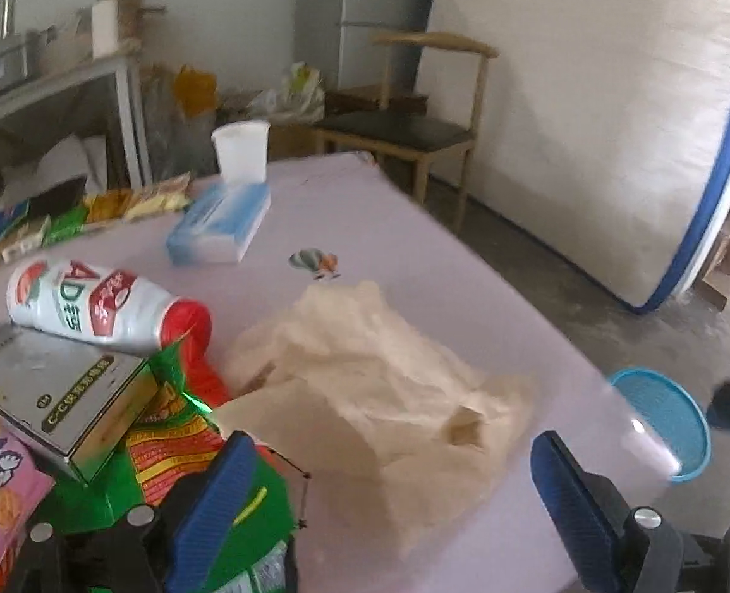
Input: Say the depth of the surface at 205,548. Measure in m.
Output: 0.069
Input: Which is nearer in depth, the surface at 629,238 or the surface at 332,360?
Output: surface at 332,360
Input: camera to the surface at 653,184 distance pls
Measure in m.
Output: 0.924
